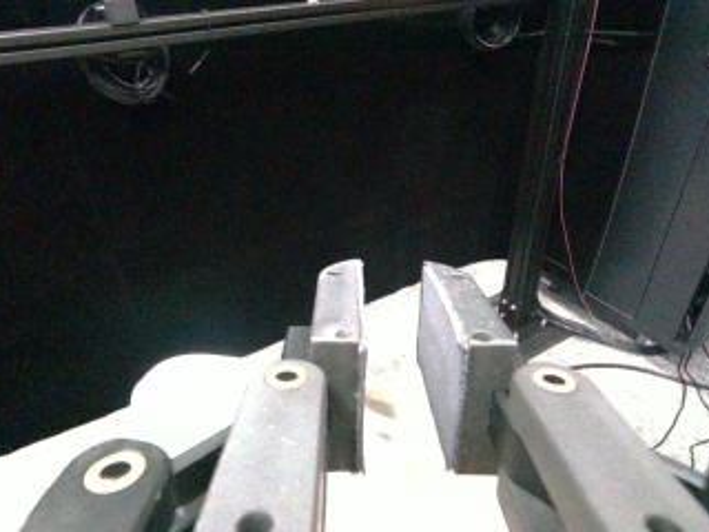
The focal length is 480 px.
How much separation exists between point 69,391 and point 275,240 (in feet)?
1.89

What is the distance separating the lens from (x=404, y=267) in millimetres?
1441

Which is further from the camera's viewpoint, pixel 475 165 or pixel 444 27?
pixel 475 165

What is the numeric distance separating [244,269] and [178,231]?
7.64 inches

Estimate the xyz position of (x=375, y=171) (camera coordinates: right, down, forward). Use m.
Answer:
(0.052, -0.237, 1.215)

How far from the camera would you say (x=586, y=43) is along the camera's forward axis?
4.012 ft

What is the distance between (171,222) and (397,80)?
602mm

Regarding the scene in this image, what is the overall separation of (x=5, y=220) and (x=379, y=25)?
2.699ft

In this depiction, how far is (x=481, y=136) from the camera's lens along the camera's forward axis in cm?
134.9

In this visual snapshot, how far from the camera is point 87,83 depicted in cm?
79.5

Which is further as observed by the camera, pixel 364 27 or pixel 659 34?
pixel 659 34

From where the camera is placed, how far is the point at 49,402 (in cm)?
105.7

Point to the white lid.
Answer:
(191,384)

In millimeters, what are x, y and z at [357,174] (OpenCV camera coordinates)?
(8, -226, 1187)

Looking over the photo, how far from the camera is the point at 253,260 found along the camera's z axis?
45.20 inches

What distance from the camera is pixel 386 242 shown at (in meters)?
1.35

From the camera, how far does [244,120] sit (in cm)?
97.2

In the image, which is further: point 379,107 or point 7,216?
point 379,107
